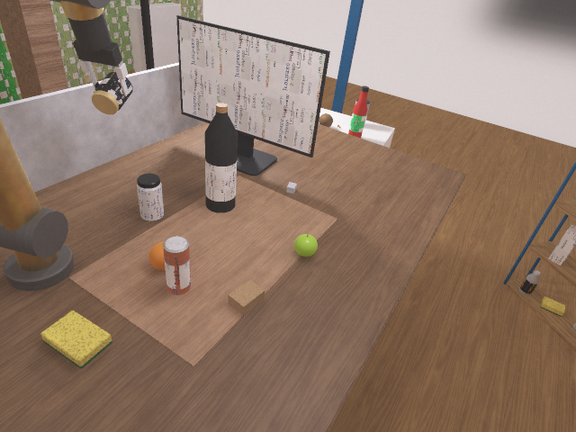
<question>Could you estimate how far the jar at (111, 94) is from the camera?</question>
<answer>98.4 centimeters</answer>
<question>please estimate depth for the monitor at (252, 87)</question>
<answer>128.8 centimeters</answer>
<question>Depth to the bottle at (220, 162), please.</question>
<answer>107.3 centimeters</answer>
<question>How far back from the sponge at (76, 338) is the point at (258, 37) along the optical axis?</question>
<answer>44.0 centimeters</answer>
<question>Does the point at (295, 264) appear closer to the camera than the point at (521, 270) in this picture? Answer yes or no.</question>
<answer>yes</answer>
